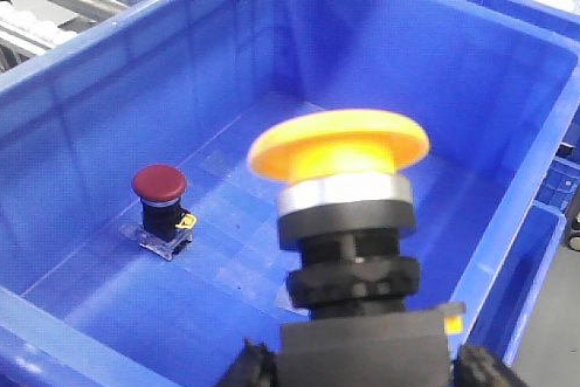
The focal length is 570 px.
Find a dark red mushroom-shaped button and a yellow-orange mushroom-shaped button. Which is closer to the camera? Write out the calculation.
Dark red mushroom-shaped button: pixel (158, 181), depth ~ 43.5 cm
Yellow-orange mushroom-shaped button: pixel (343, 140), depth ~ 10.6 cm
Compare the depths: 10.6 < 43.5
Answer: yellow-orange mushroom-shaped button
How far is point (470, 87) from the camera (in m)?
0.542
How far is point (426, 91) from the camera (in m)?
0.567
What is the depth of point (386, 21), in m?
0.540
